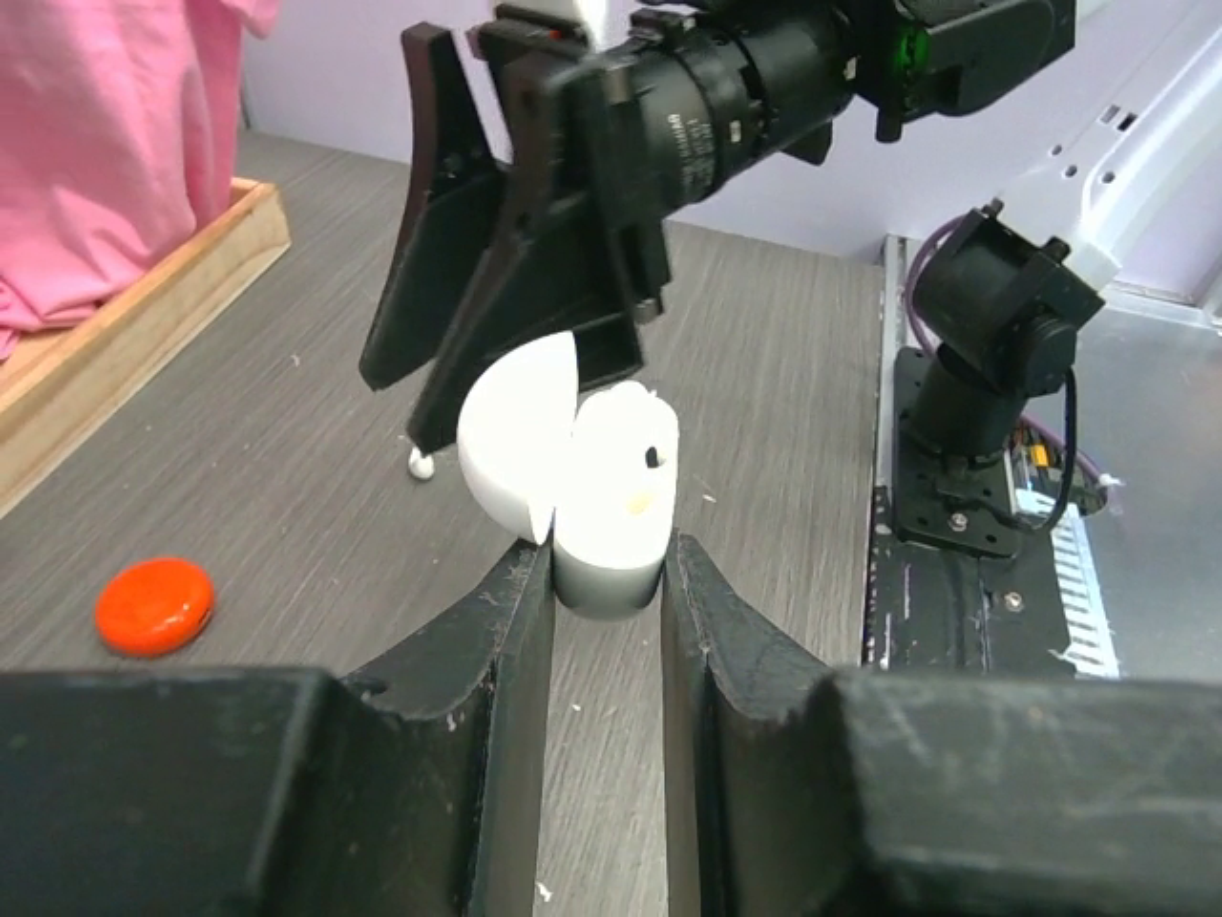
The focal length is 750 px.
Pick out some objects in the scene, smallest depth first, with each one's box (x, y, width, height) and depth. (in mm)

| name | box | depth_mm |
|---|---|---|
| small white object | [554, 382, 126, 239] | 129 |
| small white object | [456, 332, 123, 212] | 130 |
| red round object | [95, 558, 119, 99] | 343 |
| wooden tray | [0, 180, 290, 338] | 415 |
| pink cloth | [0, 0, 279, 359] | 456 |

